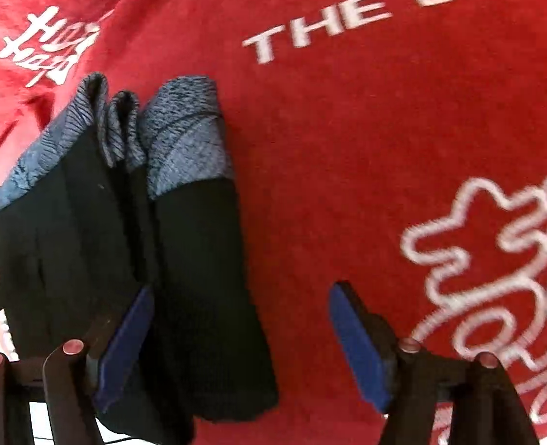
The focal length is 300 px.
From where the picture was taken, the surface at column 192, row 238 is about 119 mm away.
In the real scene, the surface at column 147, row 212 and the surface at column 192, row 238 are separated by 25 mm, point to point.
Of the surface at column 374, row 340 and the surface at column 320, row 179, the one with the larger depth is the surface at column 320, row 179.
Of the surface at column 260, row 198 and the surface at column 147, row 212, the shallower in depth is the surface at column 147, row 212.
From the lens, the surface at column 130, row 129 is about 129 mm away.
A string stretched from the surface at column 320, row 179 to the surface at column 374, row 340 would measure 94 mm.
The depth of the surface at column 213, row 100 is 135 mm.
